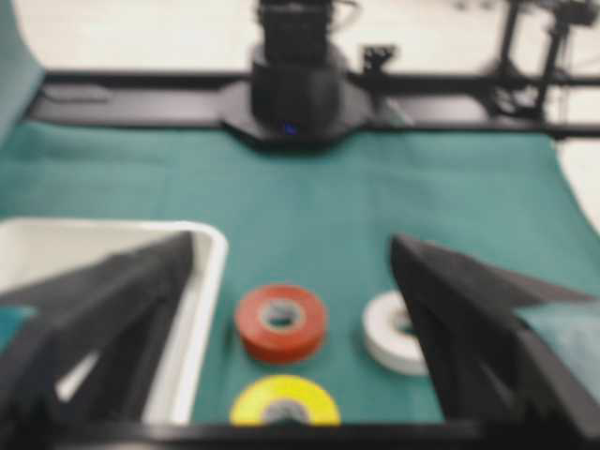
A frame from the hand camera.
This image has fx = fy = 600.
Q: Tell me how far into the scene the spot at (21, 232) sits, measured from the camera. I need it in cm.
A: 55.9 cm
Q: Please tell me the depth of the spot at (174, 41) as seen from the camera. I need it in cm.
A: 281.1 cm
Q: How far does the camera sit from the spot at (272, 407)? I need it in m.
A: 0.432 m
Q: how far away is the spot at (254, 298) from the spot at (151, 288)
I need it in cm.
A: 39.4 cm
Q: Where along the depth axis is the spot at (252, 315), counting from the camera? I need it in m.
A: 0.502 m
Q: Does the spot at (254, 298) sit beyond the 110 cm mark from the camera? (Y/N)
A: N
